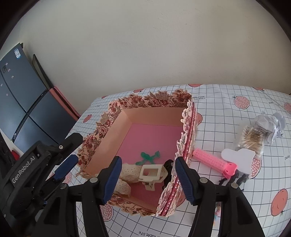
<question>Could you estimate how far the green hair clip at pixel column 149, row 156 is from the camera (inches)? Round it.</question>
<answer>11</answer>
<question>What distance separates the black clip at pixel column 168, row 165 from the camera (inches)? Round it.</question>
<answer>9</answer>
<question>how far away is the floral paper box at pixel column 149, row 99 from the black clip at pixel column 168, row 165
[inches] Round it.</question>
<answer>6</answer>
